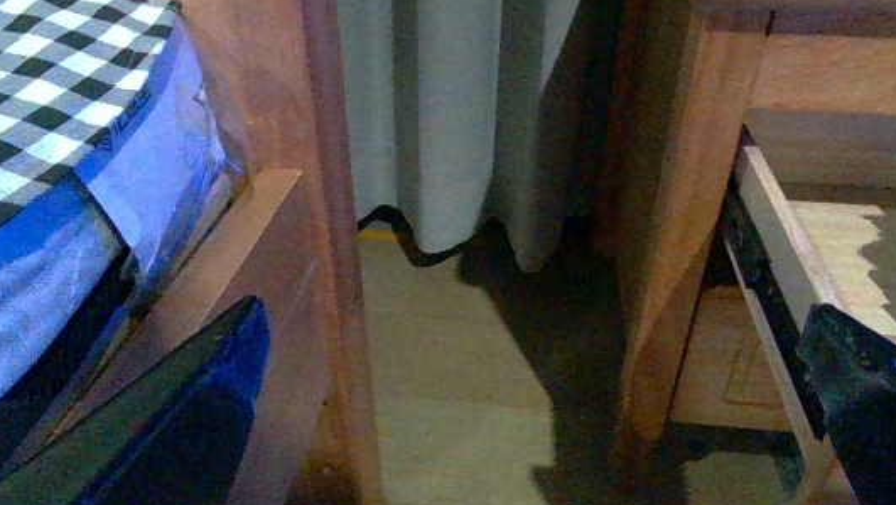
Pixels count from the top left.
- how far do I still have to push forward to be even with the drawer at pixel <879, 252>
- 27.4 cm
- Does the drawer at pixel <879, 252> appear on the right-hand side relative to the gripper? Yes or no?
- Yes
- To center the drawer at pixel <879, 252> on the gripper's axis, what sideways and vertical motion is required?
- Right: 25.5 cm, then down: 18.4 cm
